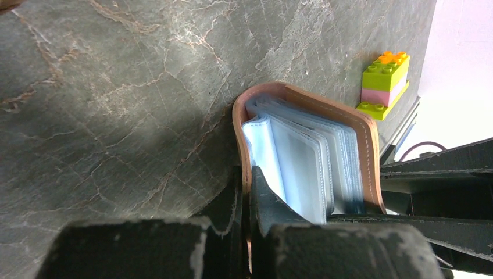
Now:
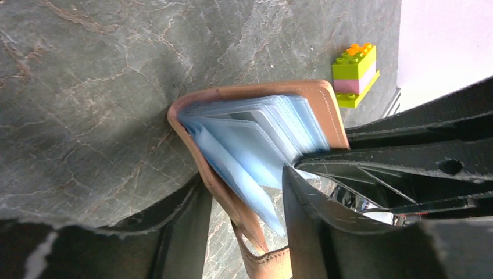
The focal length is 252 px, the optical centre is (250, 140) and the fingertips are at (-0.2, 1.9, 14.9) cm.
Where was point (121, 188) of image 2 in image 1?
[146, 202]
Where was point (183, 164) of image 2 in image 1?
[210, 177]
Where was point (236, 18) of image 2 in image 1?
[279, 20]
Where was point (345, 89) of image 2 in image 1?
[373, 99]
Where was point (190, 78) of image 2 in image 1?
[226, 85]
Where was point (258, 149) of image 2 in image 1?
[303, 172]
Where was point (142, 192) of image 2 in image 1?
[167, 205]
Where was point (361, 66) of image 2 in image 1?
[394, 77]
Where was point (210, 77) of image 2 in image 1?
[246, 84]
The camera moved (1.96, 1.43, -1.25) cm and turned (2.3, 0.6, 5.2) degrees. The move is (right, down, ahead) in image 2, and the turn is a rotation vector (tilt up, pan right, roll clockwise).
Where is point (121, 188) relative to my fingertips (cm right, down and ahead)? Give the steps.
In image 1: (146, 202)
Lens distortion: small
With the camera's turn undone = (146, 202) rotated by (-2.3, -0.6, -5.2) degrees = (148, 223)
Shift in y = 223 - 188 = 35 px
Pixels from centre = 223 - 140 = 83 px
Depth = (focal length * move down - pixels from centre * move ahead) / shift = (252 * 1.43 - 83 * (-1.25)) / 35 = (360.36 - (-103.75)) / 35 = 464.11 / 35 = 13.3 cm
Right of the camera = (x - centre x) * depth / focal length = (121 - 250) * 13.3 / 252 = -6.8 cm
Down from the camera = (y - centre y) * depth / focal length = (188 - 140) * 13.3 / 252 = 2.5 cm
From the fingertips = (right, down, depth) - fingertips = (-6.8, 2.5, 13.3) - (-0.2, 1.9, 14.9) = (-6.6, 0.6, -1.6) cm
Between the fingers? no
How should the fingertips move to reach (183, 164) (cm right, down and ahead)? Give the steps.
In image 1: (210, 177)
Lens distortion: small
With the camera's turn undone = (210, 177) rotated by (-2.3, -0.6, -5.2) degrees = (211, 191)
Shift in x = 211 - 183 = 28 px
Pixels from centre = 211 - 250 = -39 px
Depth = (focal length * move right - pixels from centre * move ahead) / shift = (252 * 1.96 - (-39) * (-1.25)) / 28 = (493.92 - 48.75) / 28 = 445.17 / 28 = 15.9 cm
Right of the camera = (x - centre x) * depth / focal length = (183 - 250) * 15.9 / 252 = -4.2 cm
Down from the camera = (y - centre y) * depth / focal length = (164 - 140) * 15.9 / 252 = 1.5 cm
From the fingertips = (right, down, depth) - fingertips = (-4.2, 1.5, 15.9) - (-0.2, 1.9, 14.9) = (-4.0, -0.4, 1.0) cm
Between the fingers? maybe
